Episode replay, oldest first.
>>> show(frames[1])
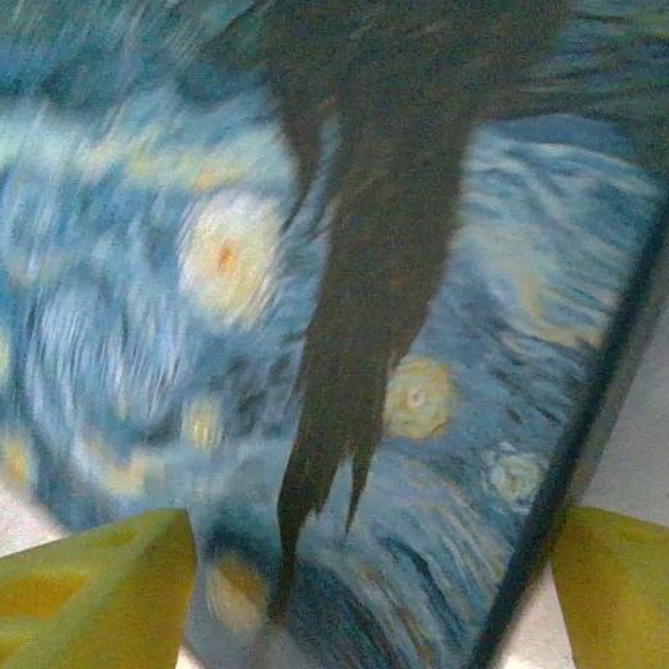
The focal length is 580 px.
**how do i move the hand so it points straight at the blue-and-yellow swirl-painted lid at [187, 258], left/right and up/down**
left 3.3 cm, up 3.7 cm

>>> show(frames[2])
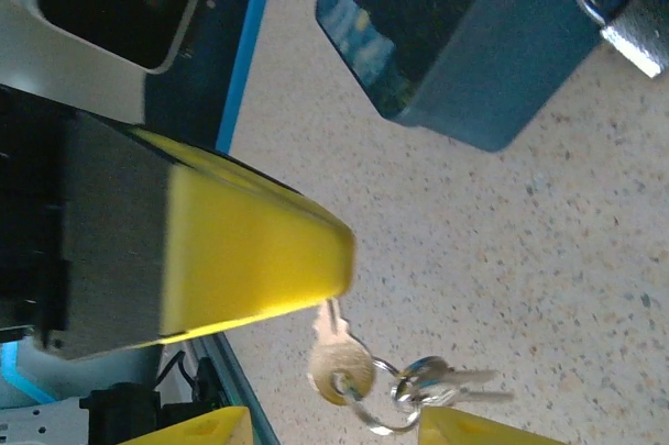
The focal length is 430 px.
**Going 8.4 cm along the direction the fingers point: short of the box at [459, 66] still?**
yep

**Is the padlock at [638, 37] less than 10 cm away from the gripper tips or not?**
nope

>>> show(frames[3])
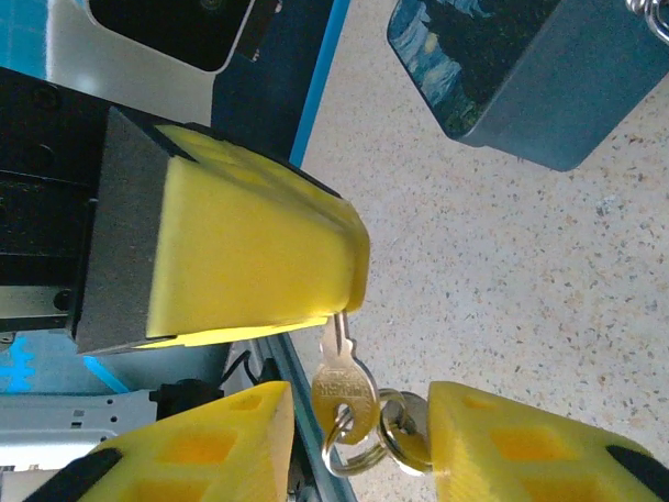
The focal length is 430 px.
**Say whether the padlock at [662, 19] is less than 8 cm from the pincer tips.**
nope

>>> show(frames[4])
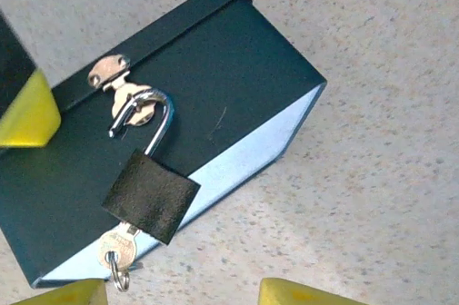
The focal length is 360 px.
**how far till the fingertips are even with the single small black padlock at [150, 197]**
5.6 cm

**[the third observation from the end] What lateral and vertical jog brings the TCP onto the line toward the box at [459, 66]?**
right 5.1 cm, up 6.9 cm

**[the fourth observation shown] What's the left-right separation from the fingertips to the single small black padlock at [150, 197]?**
left 1.3 cm

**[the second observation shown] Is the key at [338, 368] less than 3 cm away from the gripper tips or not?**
yep

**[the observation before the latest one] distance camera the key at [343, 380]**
8.6 cm

